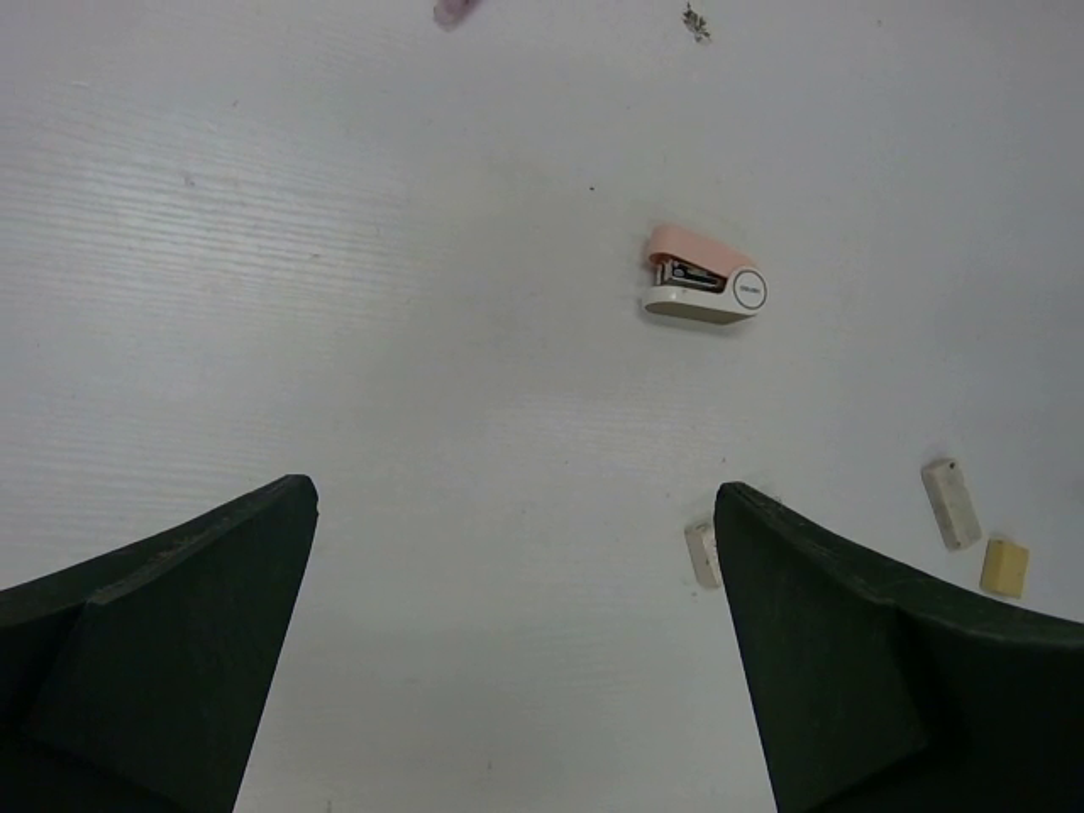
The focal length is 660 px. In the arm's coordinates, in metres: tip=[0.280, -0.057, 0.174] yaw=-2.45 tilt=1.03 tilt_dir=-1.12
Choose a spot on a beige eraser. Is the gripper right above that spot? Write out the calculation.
Beige eraser: at (1006, 559)
Where the gripper would land: (395, 486)
Error right in the picture ≈ 0.382 m
Error up in the picture ≈ -0.048 m
Picture right, in the arm's axes = (cos(yaw), sin(yaw)) = (cos(-2.45), sin(-2.45)) = (-0.770, -0.638)
Picture up, in the arm's axes = (-sin(yaw), cos(yaw)) = (0.638, -0.770)
Move = error right × picture right + error up × picture up = 0.382 × (-0.770, -0.638) + (-0.048) × (0.638, -0.770) = (-0.325, -0.207) m
Target = tip + move = (0.280, -0.057) + (-0.325, -0.207) = (-0.045, -0.264) m
Length of the move = √((-0.325)² + (-0.207)²) = 0.385 m
Lined up (within 0.02 m)? 0.385 ≥ 0.02, so no
